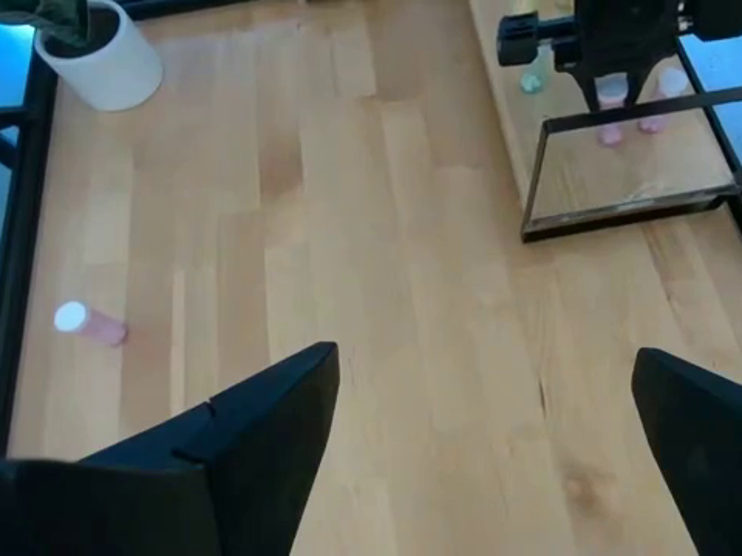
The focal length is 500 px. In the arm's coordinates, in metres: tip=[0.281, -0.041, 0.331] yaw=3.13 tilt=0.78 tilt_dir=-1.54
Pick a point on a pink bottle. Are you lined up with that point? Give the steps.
Pink bottle: at (78, 318)
Where the gripper would land if lowered vertically: (473, 476)
Gap right in the image ≈ -0.334 m
Gap up in the image ≈ 0.123 m
Image right, in the arm's axes = (cos(yaw), sin(yaw)) = (cos(3.13), sin(3.13)) = (-1.000, 0.012)
Image up, in the arm's axes = (-sin(yaw), cos(yaw)) = (-0.012, -1.000)
Move = gap right * image right + gap up * image up = -0.334 * (-1.000, 0.012) + 0.123 * (-0.012, -1.000) = (0.333, -0.127) m
Target = tip + move = (0.281, -0.041) + (0.333, -0.127) = (0.614, -0.168) m
Length of the move = sqrt(0.333^2 + (-0.127)^2) = 0.356 m
Lined up (within 0.02 m)? 0.356 >= 0.02, so no
